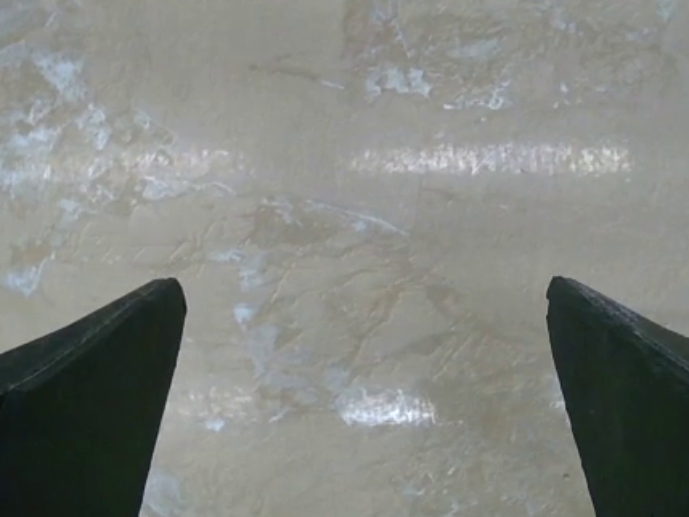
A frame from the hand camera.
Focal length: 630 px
Query: Between pixel [154, 362] and pixel [490, 4], which is further from where the shot was taken? Tell me briefly.
Result: Pixel [490, 4] lies farther out.
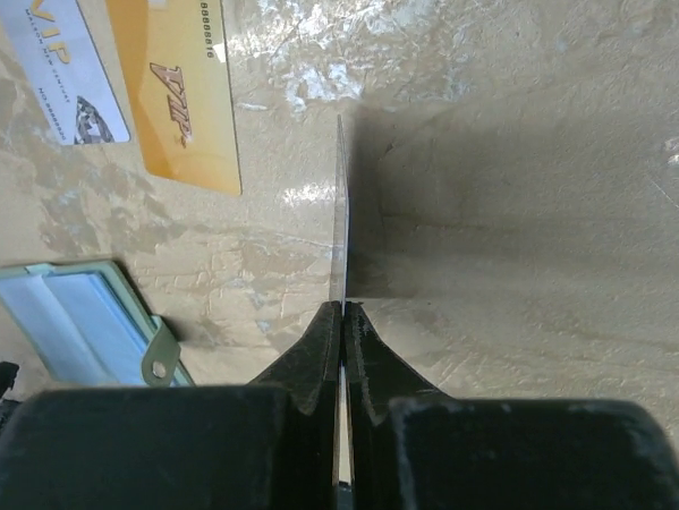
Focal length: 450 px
Query: Between pixel [546, 15] and pixel [66, 271], which is further from where the shot was taken? Tell me briefly.
Result: Pixel [66, 271] lies farther out.
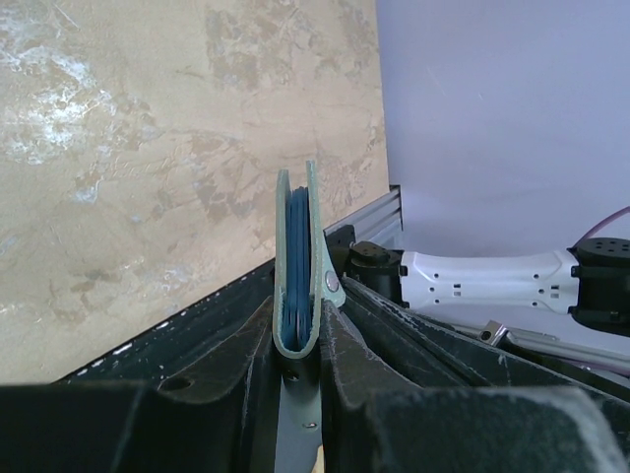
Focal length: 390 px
Query: Between pixel [222, 388] and pixel [91, 277], which is further from where the shot was taken? Tell me briefly.
Result: Pixel [91, 277] lies farther out.
